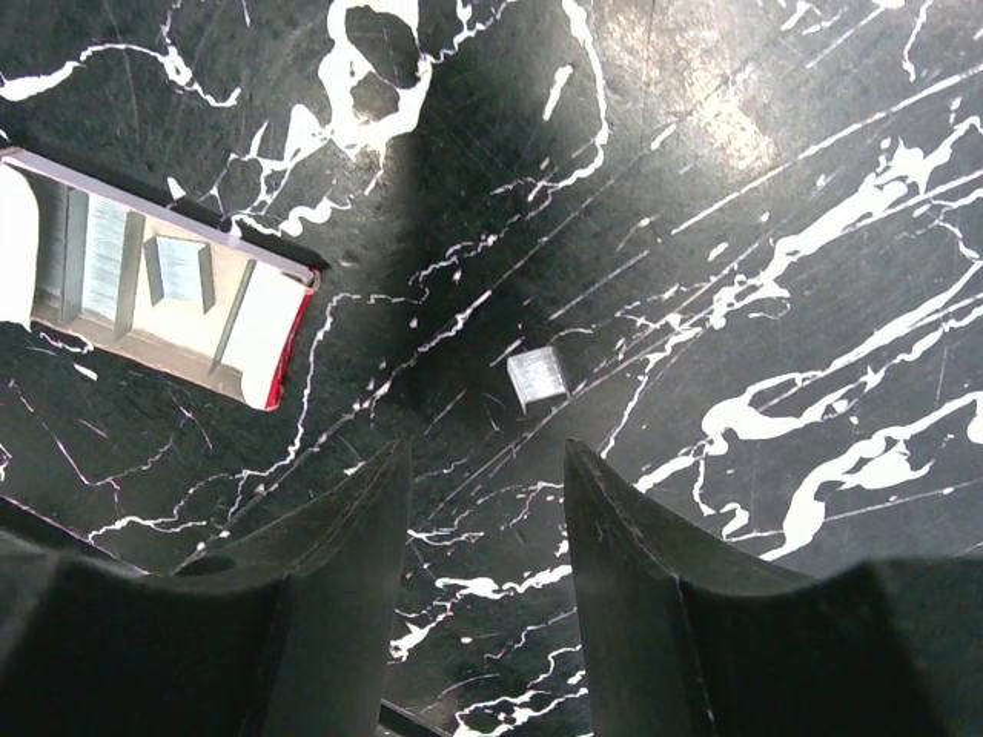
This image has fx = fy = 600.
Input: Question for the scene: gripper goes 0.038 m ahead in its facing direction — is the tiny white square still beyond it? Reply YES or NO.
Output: NO
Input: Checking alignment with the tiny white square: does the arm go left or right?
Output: Right
